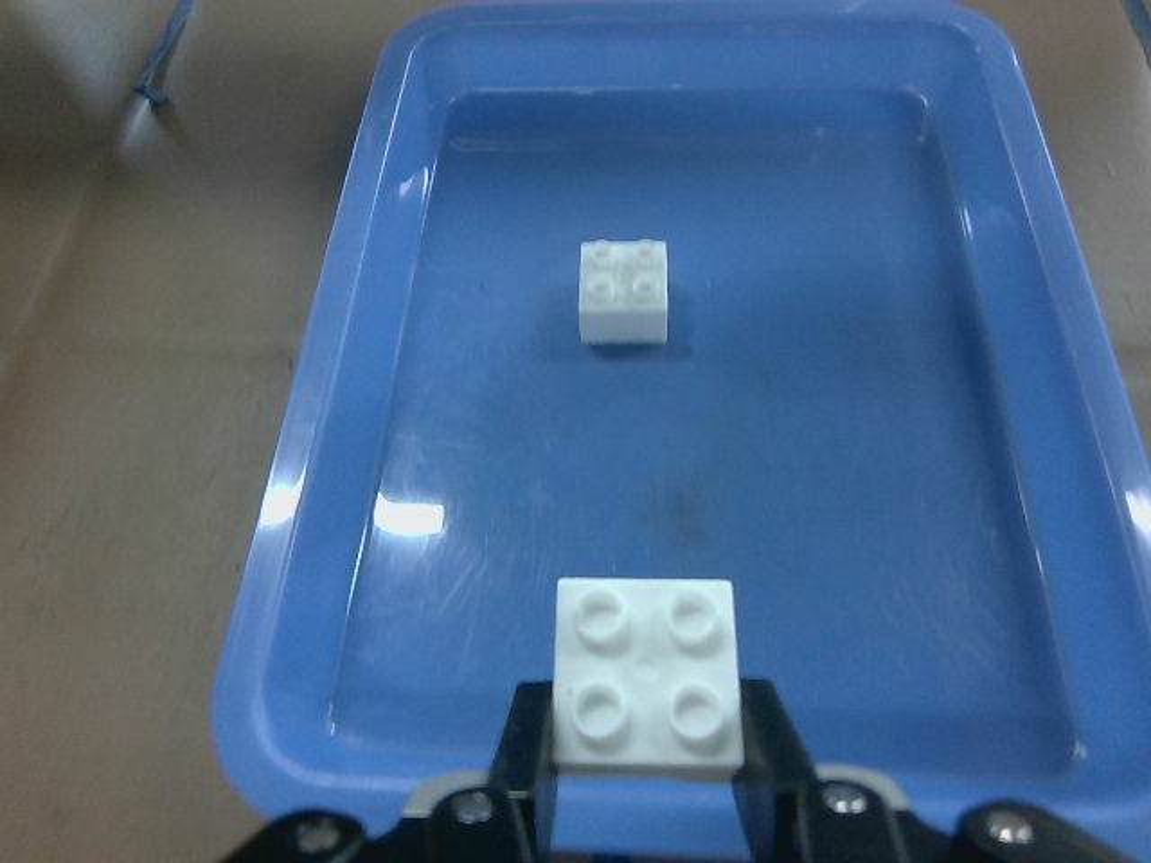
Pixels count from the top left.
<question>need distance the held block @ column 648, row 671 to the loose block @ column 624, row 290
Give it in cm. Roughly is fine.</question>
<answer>18</answer>
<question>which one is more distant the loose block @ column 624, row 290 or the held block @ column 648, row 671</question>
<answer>loose block</answer>
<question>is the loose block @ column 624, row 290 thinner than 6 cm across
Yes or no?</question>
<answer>yes</answer>
